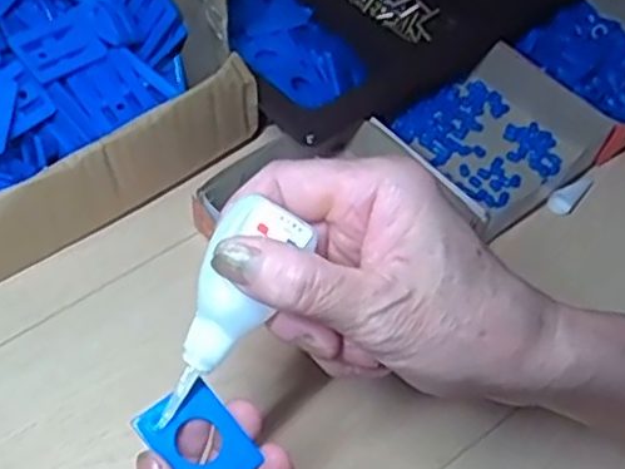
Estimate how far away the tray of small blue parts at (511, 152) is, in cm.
50.5
